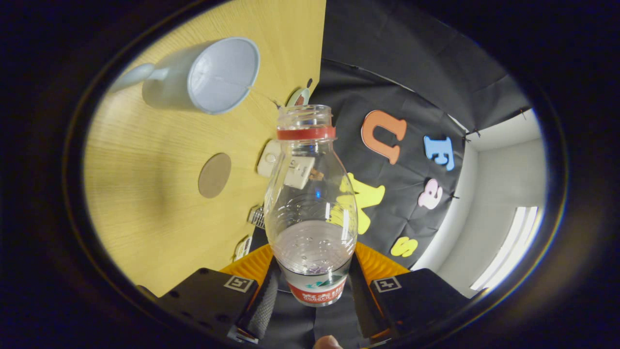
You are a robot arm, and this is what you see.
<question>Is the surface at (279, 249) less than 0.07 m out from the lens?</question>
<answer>no</answer>
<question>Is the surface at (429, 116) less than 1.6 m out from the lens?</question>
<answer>yes</answer>
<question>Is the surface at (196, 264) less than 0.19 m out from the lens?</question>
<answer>no</answer>
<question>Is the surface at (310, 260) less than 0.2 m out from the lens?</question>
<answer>yes</answer>
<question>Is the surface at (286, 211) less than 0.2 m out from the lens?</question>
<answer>yes</answer>
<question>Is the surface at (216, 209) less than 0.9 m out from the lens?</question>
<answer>yes</answer>
